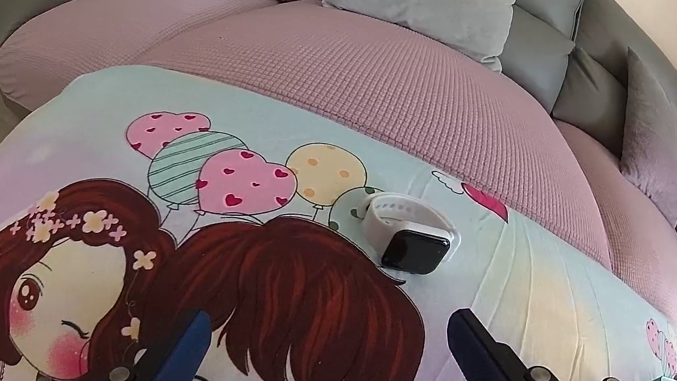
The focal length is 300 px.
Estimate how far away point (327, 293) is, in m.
0.15
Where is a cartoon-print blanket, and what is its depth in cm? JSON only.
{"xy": [151, 194], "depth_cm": 16.0}
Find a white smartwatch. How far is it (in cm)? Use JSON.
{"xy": [406, 232], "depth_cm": 16.0}
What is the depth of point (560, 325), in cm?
17.9
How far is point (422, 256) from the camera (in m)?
0.17
